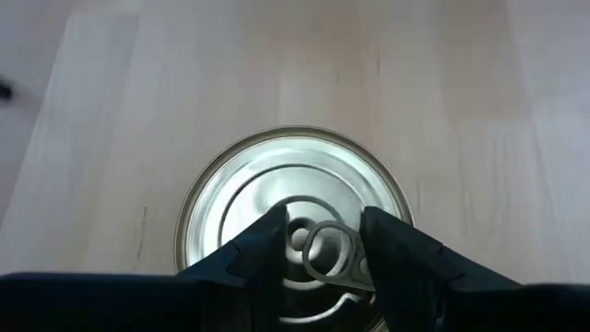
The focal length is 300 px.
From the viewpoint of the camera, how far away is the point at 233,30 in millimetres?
159

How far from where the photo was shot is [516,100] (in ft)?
0.476

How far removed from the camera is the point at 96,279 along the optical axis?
3.5 cm

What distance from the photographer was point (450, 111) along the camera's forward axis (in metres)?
0.144

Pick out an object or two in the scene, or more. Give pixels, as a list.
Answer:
- tin (294,224)

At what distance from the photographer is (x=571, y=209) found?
5.17 inches

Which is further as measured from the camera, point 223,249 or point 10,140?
point 10,140

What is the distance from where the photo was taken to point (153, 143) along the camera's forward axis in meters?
0.144

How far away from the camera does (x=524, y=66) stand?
0.491 ft

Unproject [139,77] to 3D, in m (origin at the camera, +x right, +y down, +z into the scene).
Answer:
(-0.082, -0.048, 0.153)

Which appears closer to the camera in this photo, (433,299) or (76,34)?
(433,299)

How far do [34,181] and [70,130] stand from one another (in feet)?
0.094

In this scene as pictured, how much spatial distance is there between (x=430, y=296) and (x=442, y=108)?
109 millimetres

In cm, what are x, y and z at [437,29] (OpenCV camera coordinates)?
(7.4, -7.4, 15.6)

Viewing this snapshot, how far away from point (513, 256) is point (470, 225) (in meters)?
0.021

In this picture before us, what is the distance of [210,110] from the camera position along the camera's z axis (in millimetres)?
147

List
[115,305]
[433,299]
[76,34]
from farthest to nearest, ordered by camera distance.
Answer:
[76,34], [433,299], [115,305]

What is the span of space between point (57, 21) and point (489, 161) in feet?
0.775
